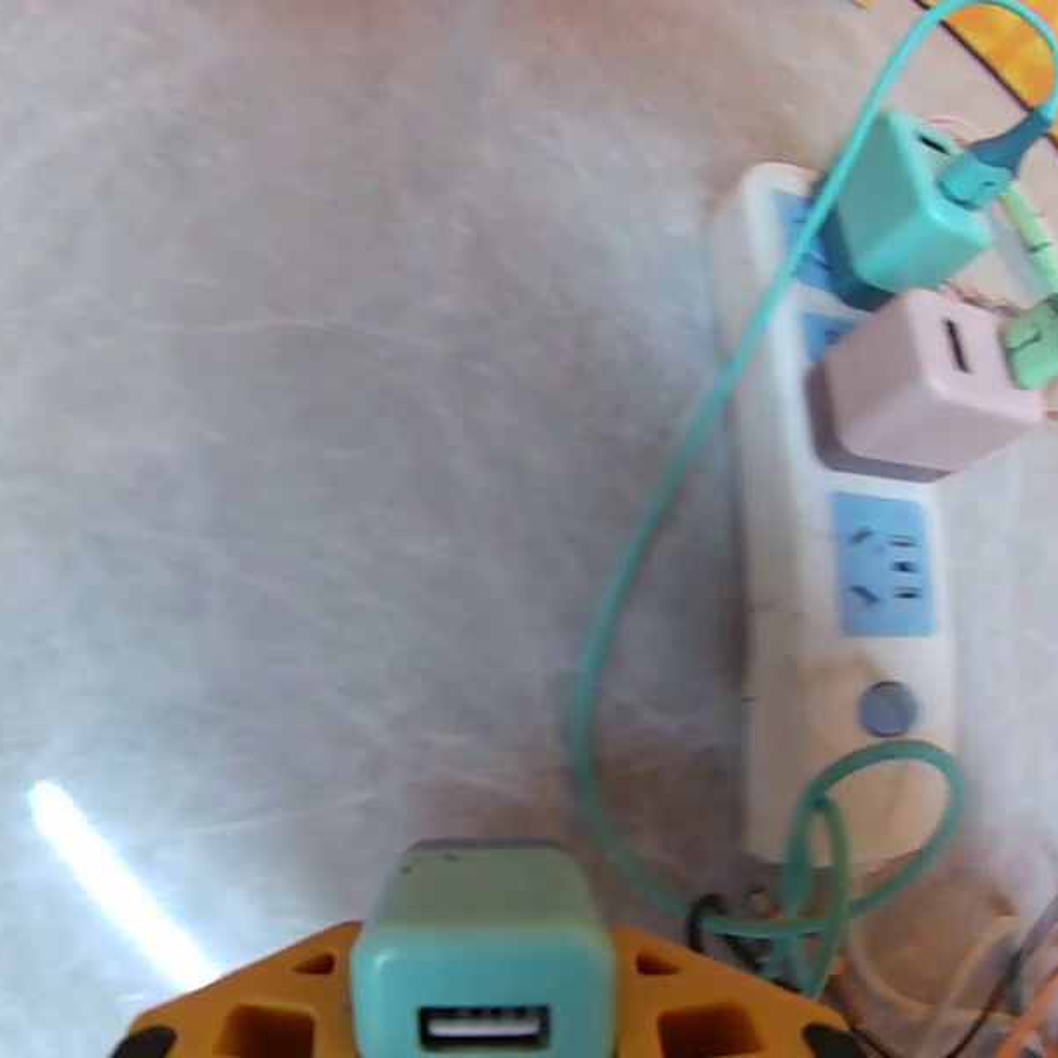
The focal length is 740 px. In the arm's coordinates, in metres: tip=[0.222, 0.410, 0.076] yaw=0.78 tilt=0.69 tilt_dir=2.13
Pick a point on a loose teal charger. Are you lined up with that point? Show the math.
Loose teal charger: at (482, 949)
Going straight down, the gripper lands at: (502, 931)
Error right in the picture: about -0.008 m
Error up in the picture: about 0.008 m (measured parallel to the ground, though from here the point appears below the landing spot)
Picture right, in the arm's axes = (cos(yaw), sin(yaw)) = (cos(0.78), sin(0.78)) = (0.711, 0.703)
Picture up, in the arm's axes = (-sin(yaw), cos(yaw)) = (-0.703, 0.711)
Move = error right * picture right + error up * picture up = -0.008 * (0.711, 0.703) + 0.008 * (-0.703, 0.711) = (-0.011, 0.000) m
Target = tip + move = (0.222, 0.410) + (-0.011, 0.000) = (0.211, 0.410) m
Distance to move = sqrt((-0.011)^2 + 0.000^2) = 0.011 m
Lined up (within 0.02 m)? 0.011 < 0.02, so yes
